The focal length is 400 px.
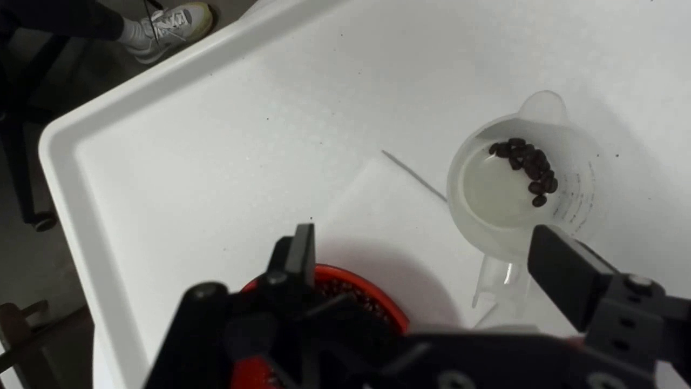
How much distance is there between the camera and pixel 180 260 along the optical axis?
0.386m

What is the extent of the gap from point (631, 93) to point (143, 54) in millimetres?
1184

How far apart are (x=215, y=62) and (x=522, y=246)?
0.992ft

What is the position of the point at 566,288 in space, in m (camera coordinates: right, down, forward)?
(0.075, 0.032, 0.134)

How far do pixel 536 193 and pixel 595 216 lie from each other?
0.046 meters

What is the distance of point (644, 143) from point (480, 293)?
158mm

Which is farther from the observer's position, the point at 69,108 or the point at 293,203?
the point at 69,108

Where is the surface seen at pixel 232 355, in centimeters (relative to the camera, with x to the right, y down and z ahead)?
(-3.1, 4.5, 11.0)

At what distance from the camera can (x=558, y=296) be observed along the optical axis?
139mm

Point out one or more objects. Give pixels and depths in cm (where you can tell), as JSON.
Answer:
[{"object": "clear plastic jug", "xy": [486, 230]}, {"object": "red bowl", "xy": [373, 289], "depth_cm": 28.6}]

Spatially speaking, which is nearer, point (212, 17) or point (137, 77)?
point (137, 77)

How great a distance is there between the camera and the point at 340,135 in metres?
0.337

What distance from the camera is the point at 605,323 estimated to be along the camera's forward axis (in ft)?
0.298

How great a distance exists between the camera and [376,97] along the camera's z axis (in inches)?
12.90

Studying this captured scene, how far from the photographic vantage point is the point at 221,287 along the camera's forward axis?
11.1cm

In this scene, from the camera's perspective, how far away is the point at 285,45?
1.135ft

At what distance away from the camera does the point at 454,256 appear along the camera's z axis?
318 millimetres
